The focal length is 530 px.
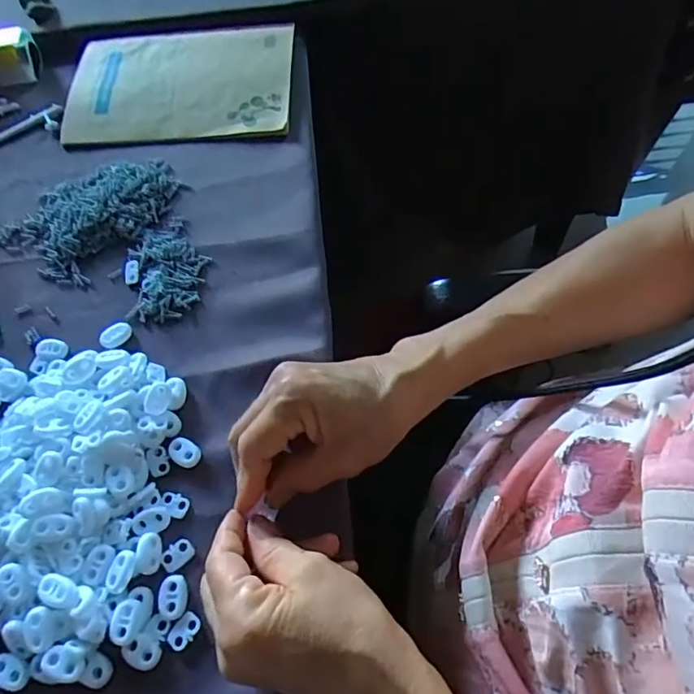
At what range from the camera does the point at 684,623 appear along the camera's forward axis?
0.546ft

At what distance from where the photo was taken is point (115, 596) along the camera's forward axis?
29.7cm

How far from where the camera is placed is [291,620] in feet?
0.752

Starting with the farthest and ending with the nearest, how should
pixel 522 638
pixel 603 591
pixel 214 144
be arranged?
pixel 214 144
pixel 522 638
pixel 603 591

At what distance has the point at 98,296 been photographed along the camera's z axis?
404mm

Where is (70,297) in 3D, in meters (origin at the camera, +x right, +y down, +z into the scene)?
(-0.211, -0.038, 0.407)

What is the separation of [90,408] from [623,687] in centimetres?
31.3

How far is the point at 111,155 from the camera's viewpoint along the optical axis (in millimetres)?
469

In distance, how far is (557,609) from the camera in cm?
22.3

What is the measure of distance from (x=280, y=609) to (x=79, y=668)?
0.130 m

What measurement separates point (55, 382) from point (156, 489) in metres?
0.105

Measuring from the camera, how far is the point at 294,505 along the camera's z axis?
309mm

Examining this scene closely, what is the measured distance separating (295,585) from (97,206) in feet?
1.114

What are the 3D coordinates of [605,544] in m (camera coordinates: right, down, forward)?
(0.105, 0.080, 0.217)

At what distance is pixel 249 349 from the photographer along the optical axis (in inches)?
14.52

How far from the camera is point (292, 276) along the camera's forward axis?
39.7 cm

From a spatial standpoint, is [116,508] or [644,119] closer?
[116,508]

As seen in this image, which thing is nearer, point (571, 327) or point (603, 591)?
point (603, 591)

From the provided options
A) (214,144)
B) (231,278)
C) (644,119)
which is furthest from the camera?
(644,119)

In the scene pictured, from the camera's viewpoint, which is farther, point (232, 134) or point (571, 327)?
point (232, 134)

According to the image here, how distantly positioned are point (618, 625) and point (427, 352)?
0.511 feet

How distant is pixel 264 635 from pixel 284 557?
4.1 centimetres

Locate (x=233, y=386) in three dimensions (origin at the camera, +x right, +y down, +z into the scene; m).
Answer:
(-0.076, 0.026, 0.358)
